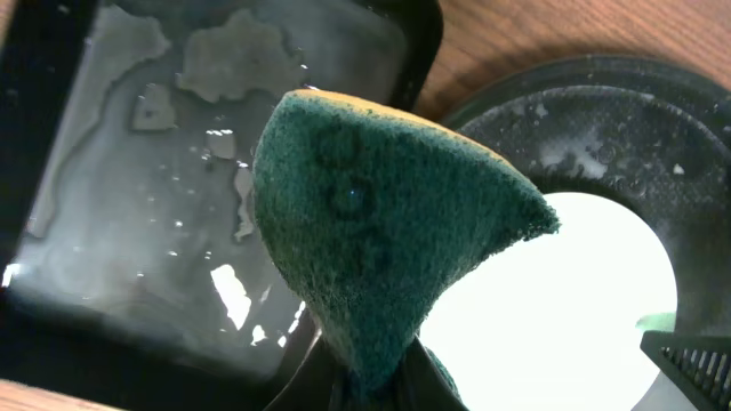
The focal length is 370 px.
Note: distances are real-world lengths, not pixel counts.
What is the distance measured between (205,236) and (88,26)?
0.433ft

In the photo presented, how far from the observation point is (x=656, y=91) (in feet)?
0.814

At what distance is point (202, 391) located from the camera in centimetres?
23.1

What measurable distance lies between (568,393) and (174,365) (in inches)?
11.15

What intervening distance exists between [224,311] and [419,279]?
0.205m

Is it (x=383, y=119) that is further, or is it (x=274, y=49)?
(x=274, y=49)

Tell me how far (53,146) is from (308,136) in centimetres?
22.2

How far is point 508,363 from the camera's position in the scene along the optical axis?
0.269 meters

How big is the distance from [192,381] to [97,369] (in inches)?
2.07

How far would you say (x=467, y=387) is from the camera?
26.7 cm

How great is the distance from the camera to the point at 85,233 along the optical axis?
0.220 metres

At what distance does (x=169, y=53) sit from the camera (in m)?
0.212

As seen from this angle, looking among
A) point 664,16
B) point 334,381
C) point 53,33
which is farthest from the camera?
point 664,16

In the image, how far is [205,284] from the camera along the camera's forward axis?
234mm

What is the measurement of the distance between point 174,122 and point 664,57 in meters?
0.328

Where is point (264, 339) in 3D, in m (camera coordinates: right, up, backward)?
(-0.069, -0.089, -0.245)

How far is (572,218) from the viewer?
0.848 ft

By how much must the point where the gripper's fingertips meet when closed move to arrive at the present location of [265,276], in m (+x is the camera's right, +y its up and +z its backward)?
(-0.065, -0.012, -0.144)

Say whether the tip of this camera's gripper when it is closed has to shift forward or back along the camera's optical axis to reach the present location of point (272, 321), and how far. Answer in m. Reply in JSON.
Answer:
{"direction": "forward", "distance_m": 0.149}

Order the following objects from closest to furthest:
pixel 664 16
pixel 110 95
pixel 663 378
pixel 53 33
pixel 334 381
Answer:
pixel 334 381 → pixel 53 33 → pixel 110 95 → pixel 664 16 → pixel 663 378

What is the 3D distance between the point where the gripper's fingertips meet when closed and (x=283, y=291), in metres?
0.158

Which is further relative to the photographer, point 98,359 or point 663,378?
point 663,378

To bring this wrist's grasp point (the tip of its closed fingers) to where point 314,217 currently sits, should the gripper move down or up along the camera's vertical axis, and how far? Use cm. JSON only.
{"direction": "up", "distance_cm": 3.2}

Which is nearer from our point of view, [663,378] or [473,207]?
[473,207]

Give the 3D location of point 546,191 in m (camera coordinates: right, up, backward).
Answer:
(0.122, 0.010, -0.253)

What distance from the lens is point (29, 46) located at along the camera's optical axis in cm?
17.8

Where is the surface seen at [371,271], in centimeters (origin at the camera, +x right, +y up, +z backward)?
(0.1, -1.2, -6.8)
